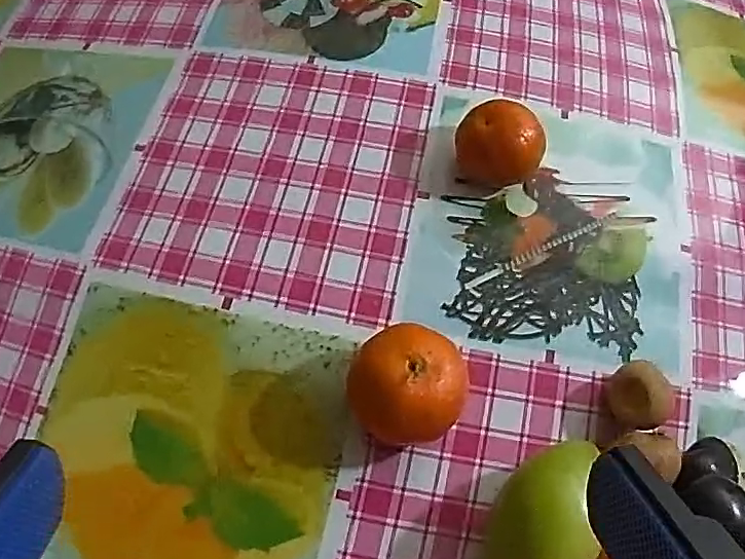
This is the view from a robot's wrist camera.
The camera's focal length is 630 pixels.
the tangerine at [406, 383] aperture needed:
4.0 cm
